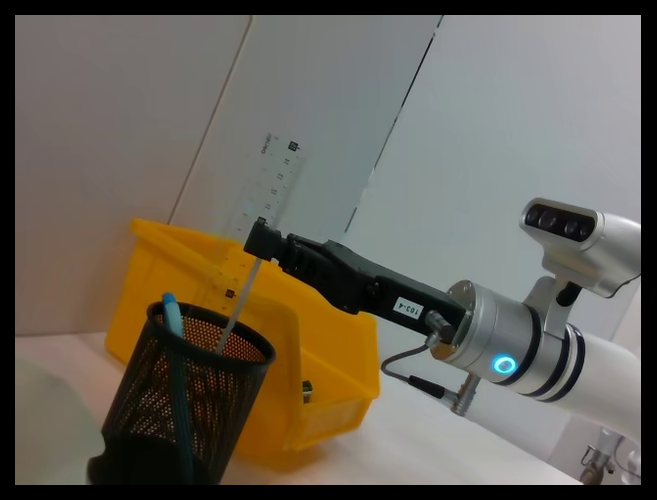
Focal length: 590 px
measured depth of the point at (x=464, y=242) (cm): 87.1
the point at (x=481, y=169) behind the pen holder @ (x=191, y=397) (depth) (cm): 53.4
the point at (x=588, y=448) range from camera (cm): 240.7
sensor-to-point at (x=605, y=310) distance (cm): 78.8
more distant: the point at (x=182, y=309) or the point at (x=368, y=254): point at (x=368, y=254)
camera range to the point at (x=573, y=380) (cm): 40.5
